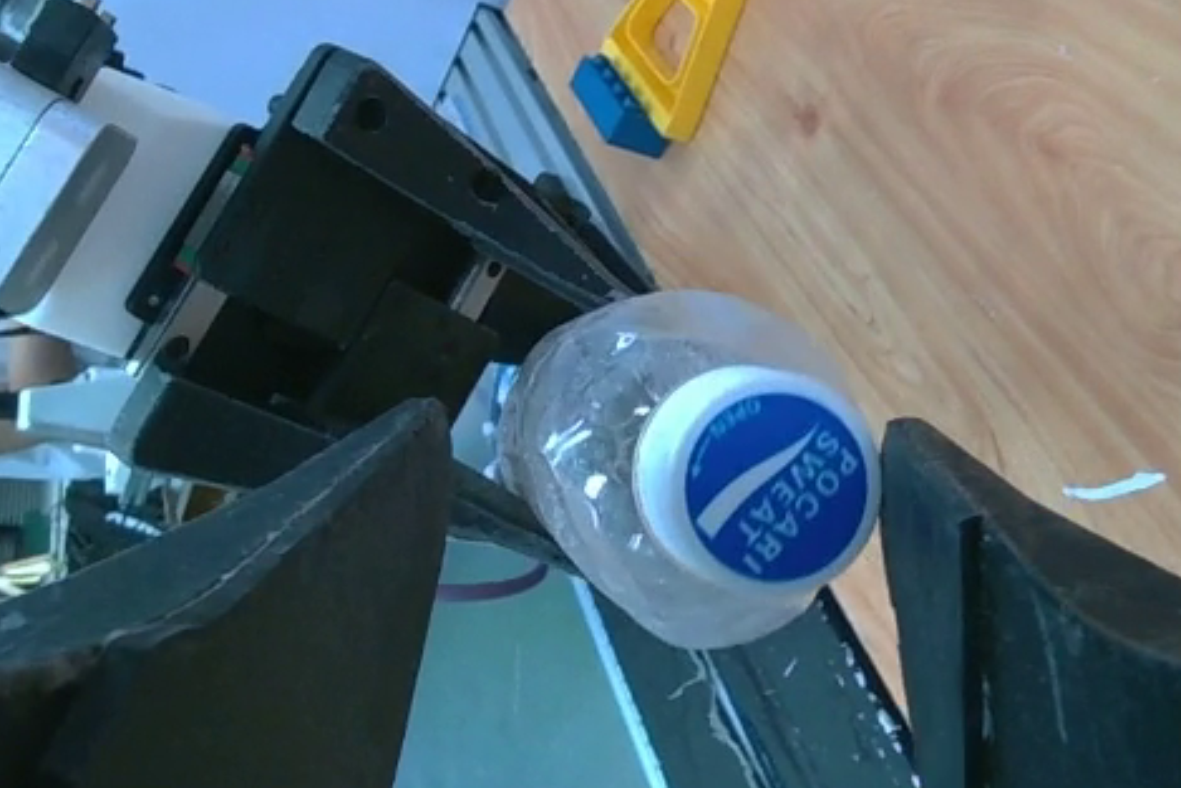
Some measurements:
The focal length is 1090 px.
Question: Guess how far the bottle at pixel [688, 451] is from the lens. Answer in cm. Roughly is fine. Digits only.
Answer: 13

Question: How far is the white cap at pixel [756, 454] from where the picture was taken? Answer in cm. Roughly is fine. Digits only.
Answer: 14

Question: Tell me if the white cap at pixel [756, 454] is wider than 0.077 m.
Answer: no

